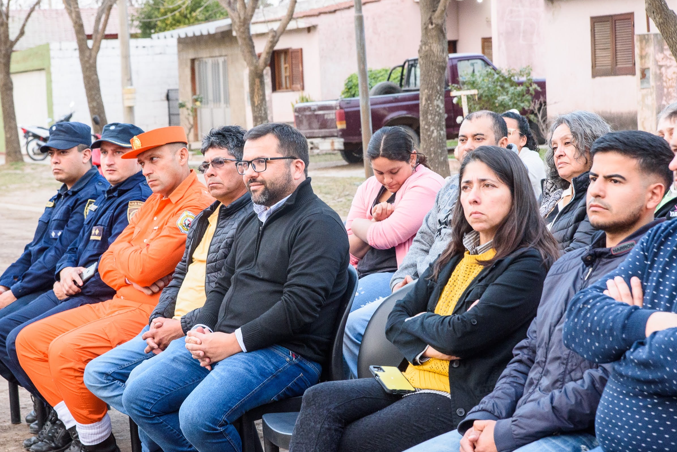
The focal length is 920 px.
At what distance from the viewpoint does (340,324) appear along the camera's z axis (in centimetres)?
397

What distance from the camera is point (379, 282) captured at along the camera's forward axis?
5.27 meters

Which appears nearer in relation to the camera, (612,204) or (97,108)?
(612,204)

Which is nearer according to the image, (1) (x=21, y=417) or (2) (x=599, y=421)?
(2) (x=599, y=421)

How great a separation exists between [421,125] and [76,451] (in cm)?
913

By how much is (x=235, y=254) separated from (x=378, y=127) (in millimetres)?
13965

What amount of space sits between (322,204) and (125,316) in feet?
4.72

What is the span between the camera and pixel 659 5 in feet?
24.4

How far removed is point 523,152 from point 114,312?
104 inches

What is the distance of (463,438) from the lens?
304cm

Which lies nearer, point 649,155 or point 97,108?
point 649,155

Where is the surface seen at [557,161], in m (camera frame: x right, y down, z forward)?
(1.07, -0.32, 4.54)

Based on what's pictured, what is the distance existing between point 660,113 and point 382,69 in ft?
62.5

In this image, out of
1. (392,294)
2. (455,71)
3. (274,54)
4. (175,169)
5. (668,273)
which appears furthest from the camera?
(274,54)

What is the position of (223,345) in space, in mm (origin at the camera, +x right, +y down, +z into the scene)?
(-492, 508, 3892)

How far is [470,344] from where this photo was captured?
10.8ft

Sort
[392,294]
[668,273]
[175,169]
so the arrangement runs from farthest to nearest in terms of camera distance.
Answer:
[175,169]
[392,294]
[668,273]

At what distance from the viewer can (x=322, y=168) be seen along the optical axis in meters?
19.0

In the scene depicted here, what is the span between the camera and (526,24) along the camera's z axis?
803 inches

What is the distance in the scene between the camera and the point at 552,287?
3.20 metres

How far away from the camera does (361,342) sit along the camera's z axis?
400cm

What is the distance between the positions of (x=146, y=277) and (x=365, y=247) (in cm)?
143

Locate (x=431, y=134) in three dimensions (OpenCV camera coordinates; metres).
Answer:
(1.33, -1.32, 13.20)
